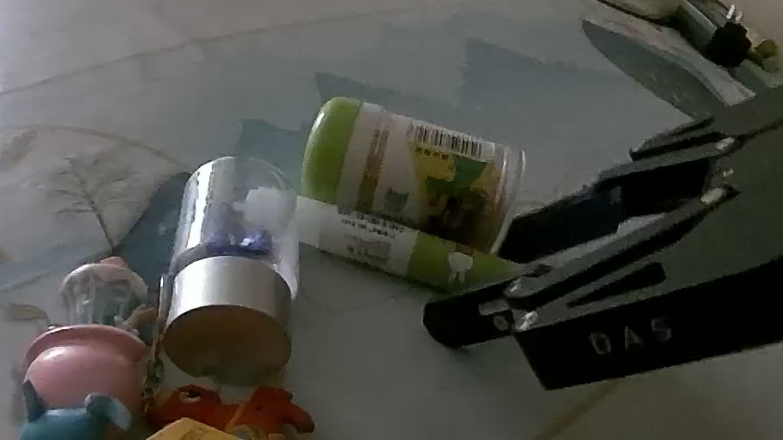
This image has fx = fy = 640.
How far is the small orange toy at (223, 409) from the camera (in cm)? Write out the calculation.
Physical span ≈ 4.5 cm
Edges: (163, 395), (313, 430)
Span in the image = sqrt((313 - 163)^2 + (430 - 395)^2) = 154 px
Distance from the camera = focal length * physical span / span in the image = 640 * 4.5 / 154 = 18.7 cm
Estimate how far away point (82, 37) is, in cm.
35.2
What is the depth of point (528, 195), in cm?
28.8
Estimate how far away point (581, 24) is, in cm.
47.3
